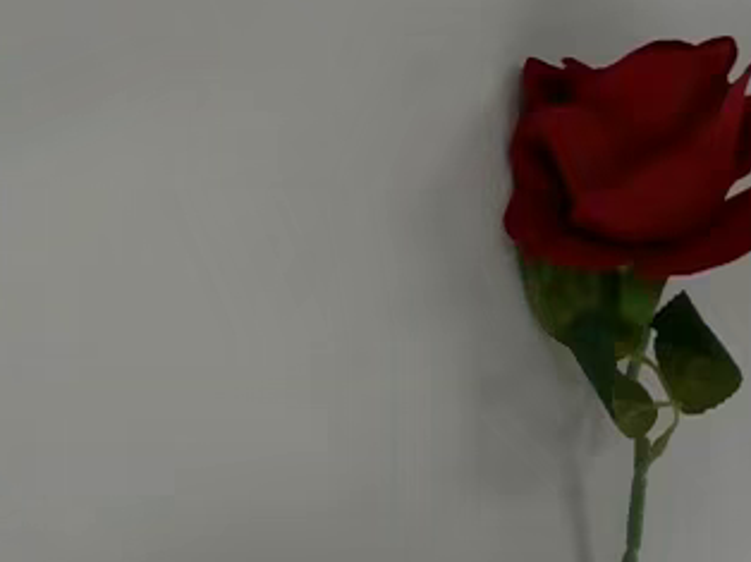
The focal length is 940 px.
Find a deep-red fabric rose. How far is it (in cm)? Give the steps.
Position in the image: (654, 159)
Edges: (634, 268), (665, 40)
Size in pixels = √((665 − 634)² + (268 − 40)²) = 230 px
Real size ≈ 6.9 cm
Distance = focal length × real size ÷ size in pixels = 940 × 6.9 ÷ 230 = 28.2 cm
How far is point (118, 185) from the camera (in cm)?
26.0
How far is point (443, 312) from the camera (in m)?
0.315
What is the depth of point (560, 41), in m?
0.337
